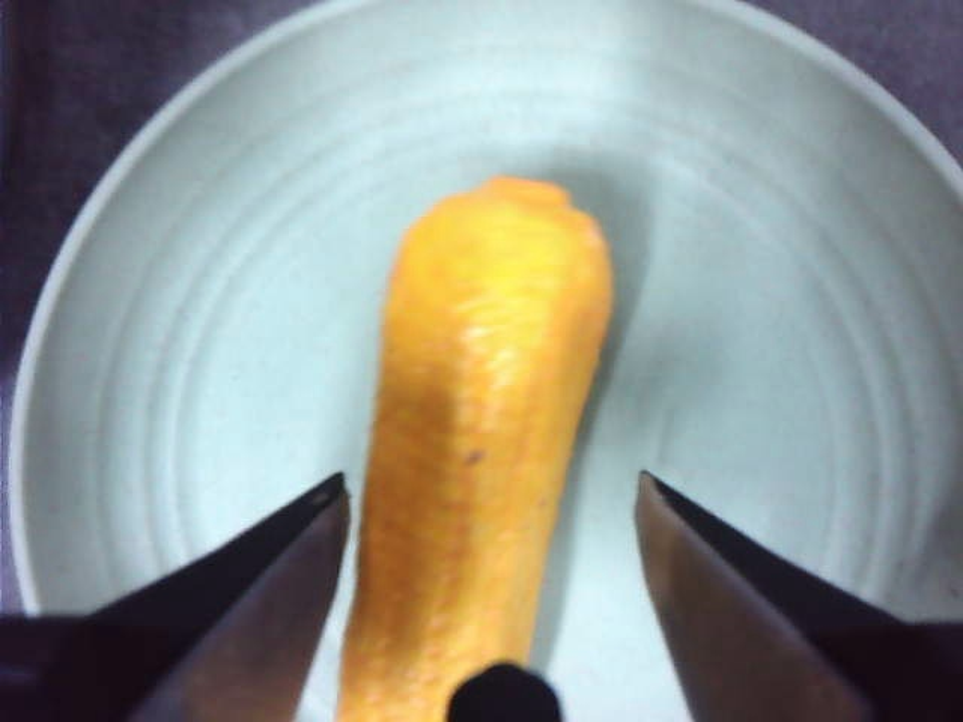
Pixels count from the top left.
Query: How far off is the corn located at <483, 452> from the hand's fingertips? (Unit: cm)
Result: 2.1 centimetres.
